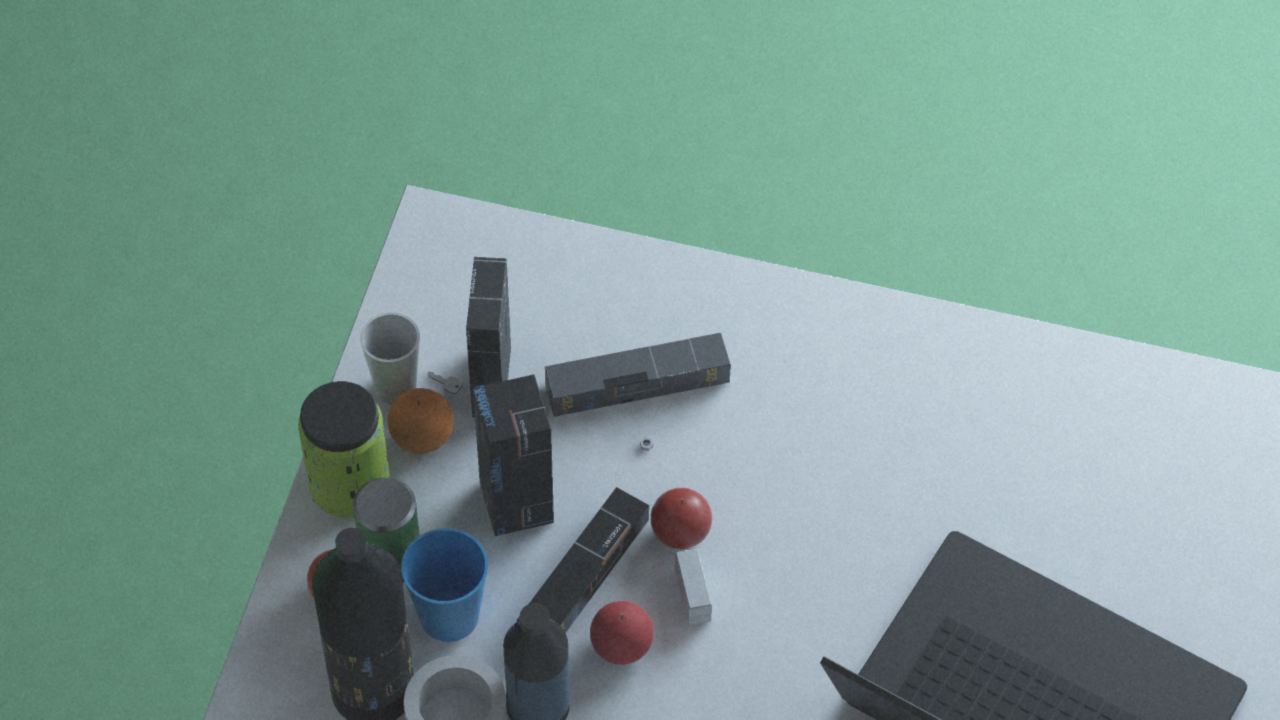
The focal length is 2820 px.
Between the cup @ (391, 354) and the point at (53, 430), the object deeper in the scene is the point at (53, 430).
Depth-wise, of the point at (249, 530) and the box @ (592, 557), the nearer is the box @ (592, 557).
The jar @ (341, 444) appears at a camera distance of 2.95 metres.
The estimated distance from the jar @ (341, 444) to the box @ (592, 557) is 0.29 metres.
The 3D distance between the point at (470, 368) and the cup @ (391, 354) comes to 0.13 metres.
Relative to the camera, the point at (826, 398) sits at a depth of 3.16 metres.
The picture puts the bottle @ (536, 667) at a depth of 2.81 metres.
